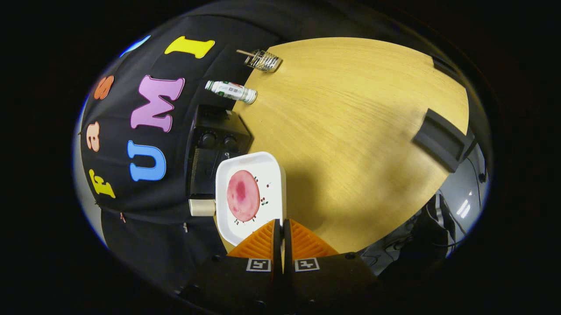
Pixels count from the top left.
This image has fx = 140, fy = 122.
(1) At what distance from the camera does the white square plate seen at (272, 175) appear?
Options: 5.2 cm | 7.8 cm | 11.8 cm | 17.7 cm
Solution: 17.7 cm
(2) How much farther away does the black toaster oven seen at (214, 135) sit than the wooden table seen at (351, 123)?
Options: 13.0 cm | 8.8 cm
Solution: 13.0 cm
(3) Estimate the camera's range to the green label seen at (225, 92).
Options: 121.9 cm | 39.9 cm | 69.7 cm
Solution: 39.9 cm
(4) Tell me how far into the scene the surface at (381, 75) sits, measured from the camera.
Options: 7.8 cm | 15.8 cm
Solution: 15.8 cm
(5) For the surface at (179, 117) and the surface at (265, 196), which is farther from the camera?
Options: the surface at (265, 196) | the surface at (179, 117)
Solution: the surface at (179, 117)
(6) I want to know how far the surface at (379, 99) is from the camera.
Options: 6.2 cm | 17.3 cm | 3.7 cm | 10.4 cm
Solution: 17.3 cm
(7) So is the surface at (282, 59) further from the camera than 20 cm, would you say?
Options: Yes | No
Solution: Yes
